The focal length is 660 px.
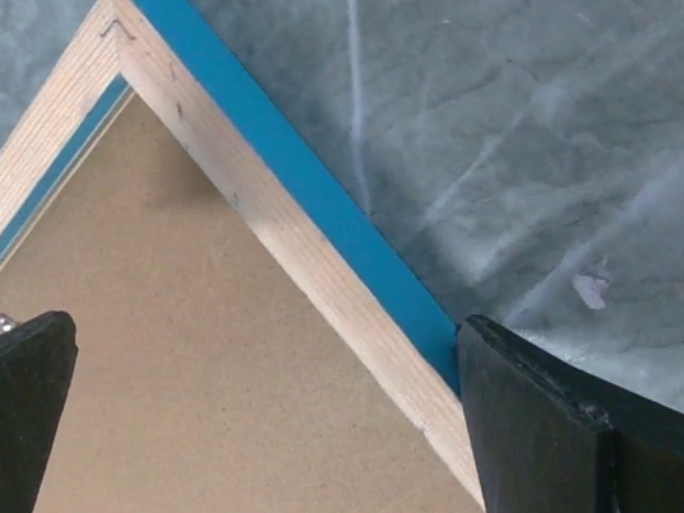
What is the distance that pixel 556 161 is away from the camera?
14.0cm

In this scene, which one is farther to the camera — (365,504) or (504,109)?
(365,504)

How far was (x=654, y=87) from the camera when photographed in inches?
5.03

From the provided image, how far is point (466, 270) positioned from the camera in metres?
0.16

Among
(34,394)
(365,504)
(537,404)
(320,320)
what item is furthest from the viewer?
(365,504)

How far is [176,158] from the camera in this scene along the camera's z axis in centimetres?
16.8

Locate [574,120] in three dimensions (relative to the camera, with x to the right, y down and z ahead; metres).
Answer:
(0.046, -0.027, 0.135)

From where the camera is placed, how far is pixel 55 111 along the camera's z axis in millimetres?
170

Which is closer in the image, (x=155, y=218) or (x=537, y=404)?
(x=537, y=404)

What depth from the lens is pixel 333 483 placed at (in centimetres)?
19.2

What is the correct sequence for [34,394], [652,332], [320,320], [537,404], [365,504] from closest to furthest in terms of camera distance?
[537,404]
[34,394]
[652,332]
[320,320]
[365,504]

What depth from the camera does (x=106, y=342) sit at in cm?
20.8

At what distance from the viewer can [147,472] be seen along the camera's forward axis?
0.23 metres

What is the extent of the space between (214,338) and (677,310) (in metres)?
0.12

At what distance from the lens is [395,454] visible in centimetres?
17.8

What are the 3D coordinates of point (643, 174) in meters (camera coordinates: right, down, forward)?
(0.059, -0.016, 0.135)

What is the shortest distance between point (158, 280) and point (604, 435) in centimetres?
13.6

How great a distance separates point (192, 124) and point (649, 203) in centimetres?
10.0

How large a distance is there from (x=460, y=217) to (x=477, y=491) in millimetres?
68

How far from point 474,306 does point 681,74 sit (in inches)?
2.55

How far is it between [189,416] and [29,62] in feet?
0.39

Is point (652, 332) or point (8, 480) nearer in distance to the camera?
point (8, 480)

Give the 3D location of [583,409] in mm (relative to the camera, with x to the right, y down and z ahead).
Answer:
(32, 21, 92)
